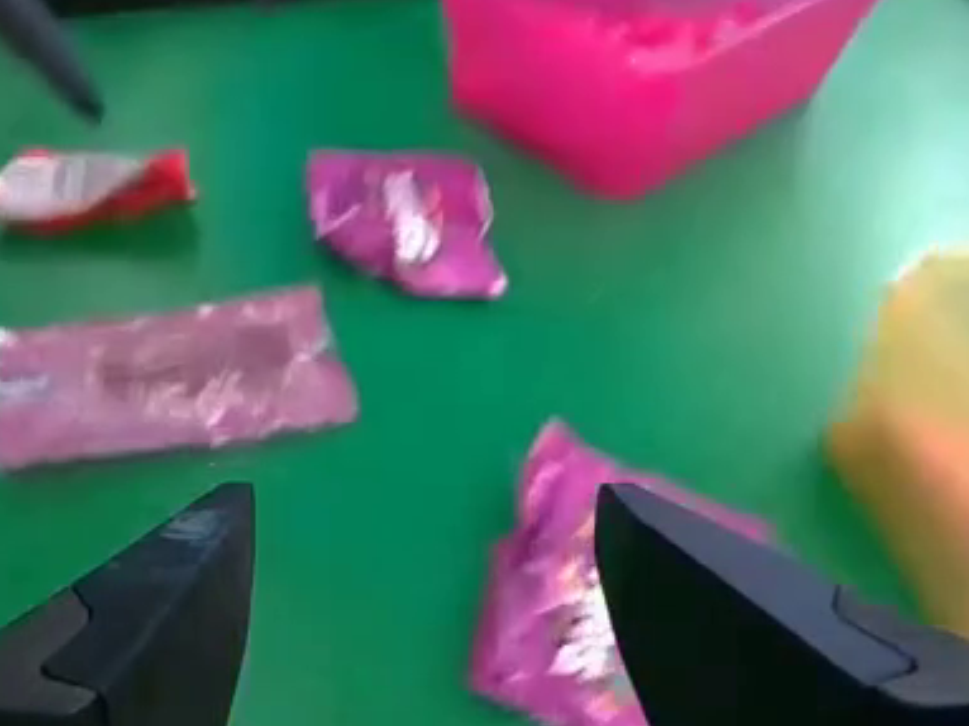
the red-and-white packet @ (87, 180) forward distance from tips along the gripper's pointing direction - 22.4cm
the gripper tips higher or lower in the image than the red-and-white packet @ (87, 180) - Lower
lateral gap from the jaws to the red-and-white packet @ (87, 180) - Left by 11.9cm
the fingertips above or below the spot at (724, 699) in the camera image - Above
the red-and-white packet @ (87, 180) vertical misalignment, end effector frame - Up by 2.0cm
